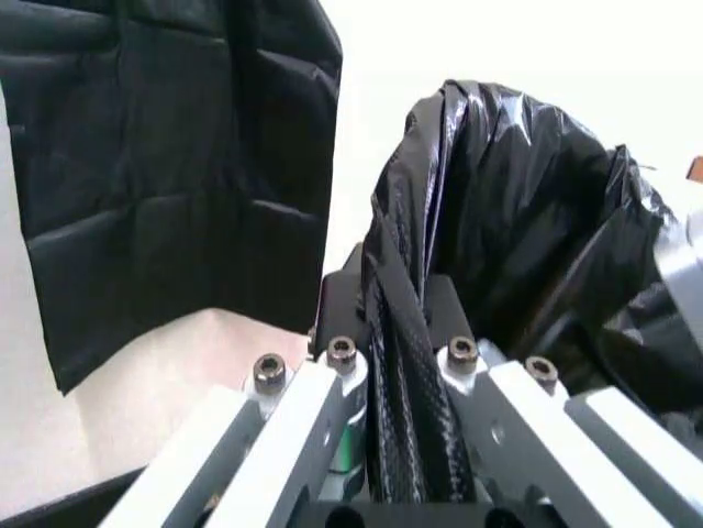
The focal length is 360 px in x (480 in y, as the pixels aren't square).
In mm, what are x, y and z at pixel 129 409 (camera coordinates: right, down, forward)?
(-269, 130, 432)

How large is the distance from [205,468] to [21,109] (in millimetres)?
290

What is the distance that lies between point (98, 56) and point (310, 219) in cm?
21.5

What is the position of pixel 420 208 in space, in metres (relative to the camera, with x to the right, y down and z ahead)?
(0.024, -0.015, 0.121)

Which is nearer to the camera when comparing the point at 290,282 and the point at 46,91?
the point at 46,91

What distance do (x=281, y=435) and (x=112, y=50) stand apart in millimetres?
325

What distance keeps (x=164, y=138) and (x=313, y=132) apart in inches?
5.74

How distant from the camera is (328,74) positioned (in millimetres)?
351

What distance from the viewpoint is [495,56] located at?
22.58 inches

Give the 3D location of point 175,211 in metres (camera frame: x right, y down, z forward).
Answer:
(-0.186, -0.044, 0.378)

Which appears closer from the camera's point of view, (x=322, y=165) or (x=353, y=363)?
(x=353, y=363)

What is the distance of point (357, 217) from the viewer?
20.49 inches

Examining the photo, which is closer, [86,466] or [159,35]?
[159,35]

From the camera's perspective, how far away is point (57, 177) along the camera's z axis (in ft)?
0.910

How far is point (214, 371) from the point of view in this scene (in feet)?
1.576

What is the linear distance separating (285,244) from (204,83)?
0.490 ft

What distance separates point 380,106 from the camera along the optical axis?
0.485m

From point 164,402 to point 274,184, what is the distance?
0.257 meters

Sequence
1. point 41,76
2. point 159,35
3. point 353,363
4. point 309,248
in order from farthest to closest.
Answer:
point 309,248, point 159,35, point 41,76, point 353,363

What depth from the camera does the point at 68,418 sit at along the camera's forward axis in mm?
395

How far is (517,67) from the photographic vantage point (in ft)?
1.997

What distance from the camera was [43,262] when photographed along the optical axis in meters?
0.280

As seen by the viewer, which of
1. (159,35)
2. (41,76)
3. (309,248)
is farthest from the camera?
(309,248)
